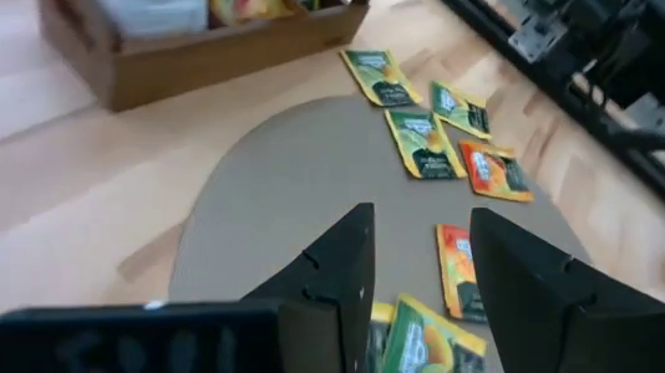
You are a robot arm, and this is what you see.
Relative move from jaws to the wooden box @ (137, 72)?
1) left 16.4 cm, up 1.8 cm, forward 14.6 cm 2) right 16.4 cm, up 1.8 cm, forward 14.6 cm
1
